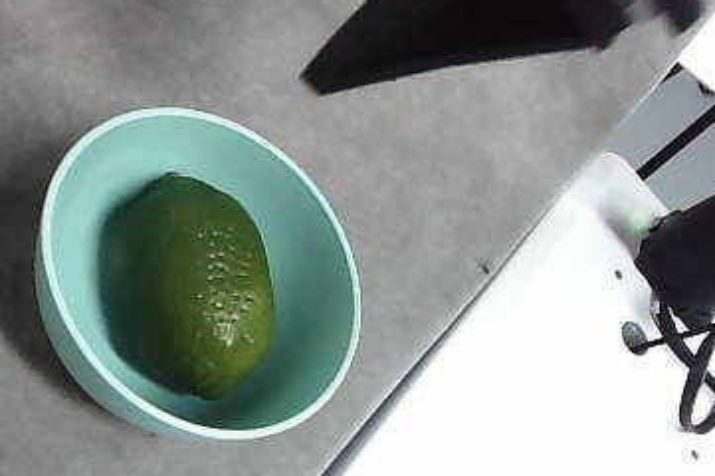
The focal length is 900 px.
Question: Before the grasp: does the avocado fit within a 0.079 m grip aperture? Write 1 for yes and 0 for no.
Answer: 1

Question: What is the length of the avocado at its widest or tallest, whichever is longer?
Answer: approximately 0.079 m

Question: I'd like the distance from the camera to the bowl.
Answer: approximately 0.319 m

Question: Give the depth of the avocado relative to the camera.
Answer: approximately 0.301 m

